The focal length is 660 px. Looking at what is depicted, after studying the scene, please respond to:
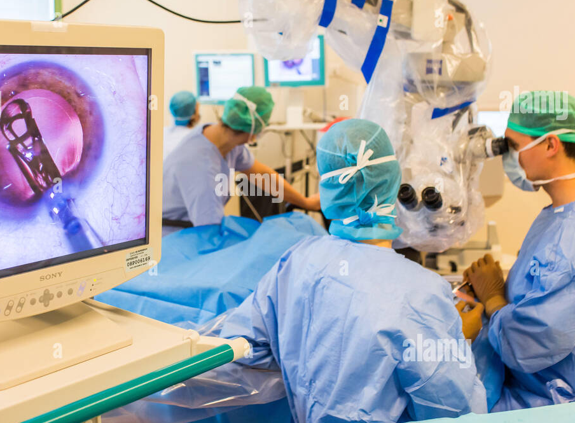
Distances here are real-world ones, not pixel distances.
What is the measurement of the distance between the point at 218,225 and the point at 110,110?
5.00ft

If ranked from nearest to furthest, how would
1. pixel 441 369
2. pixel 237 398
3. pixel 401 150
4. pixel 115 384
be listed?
pixel 115 384 < pixel 441 369 < pixel 237 398 < pixel 401 150

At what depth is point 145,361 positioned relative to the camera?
3.30 ft

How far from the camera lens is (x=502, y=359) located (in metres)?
1.73

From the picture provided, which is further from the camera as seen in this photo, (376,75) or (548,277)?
(376,75)

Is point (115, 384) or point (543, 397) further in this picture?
point (543, 397)

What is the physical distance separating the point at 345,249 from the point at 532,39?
273 centimetres

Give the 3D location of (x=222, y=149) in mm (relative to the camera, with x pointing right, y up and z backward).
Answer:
(-280, 267, -2836)

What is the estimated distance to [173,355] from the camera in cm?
105

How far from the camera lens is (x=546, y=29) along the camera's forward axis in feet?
12.0

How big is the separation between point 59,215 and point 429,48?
1.26 meters

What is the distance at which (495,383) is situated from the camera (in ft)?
5.77

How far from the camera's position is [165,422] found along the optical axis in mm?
1581

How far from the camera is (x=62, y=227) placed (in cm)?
99

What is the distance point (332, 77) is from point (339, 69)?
0.07m

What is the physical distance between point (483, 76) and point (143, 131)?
48.1 inches

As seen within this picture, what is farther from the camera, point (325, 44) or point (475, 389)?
point (325, 44)

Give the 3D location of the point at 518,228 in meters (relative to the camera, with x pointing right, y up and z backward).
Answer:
(1.34, -0.10, -3.93)

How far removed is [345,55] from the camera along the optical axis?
200cm

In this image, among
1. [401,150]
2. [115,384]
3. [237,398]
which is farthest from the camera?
[401,150]

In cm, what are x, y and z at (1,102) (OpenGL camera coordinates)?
(-39, 15, -88)

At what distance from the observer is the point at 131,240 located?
1.12 metres

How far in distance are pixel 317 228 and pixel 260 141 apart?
1862mm
